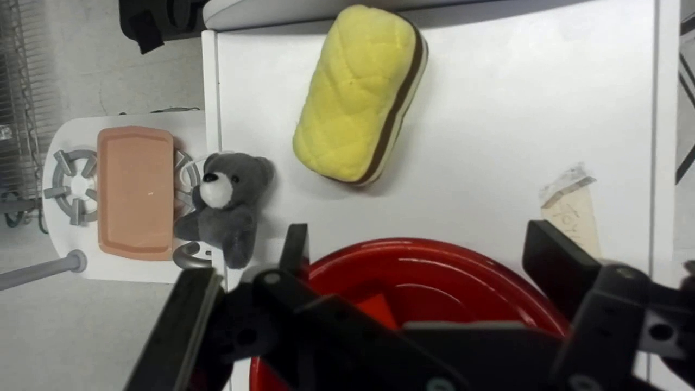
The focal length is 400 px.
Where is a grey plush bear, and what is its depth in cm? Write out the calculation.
Pixel: (230, 204)
Edges: (211, 245), (237, 153)
Size in pixels = √((237 − 211)² + (245 − 153)²) = 96 px
Real size ≈ 5.5 cm
Distance = focal length × real size ÷ size in pixels = 400 × 5.5 ÷ 96 = 22.9 cm
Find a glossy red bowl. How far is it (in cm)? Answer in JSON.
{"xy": [434, 261], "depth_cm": 18.9}
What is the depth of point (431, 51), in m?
0.222
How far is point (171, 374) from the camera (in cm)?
8.1
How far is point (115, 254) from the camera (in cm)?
67.7
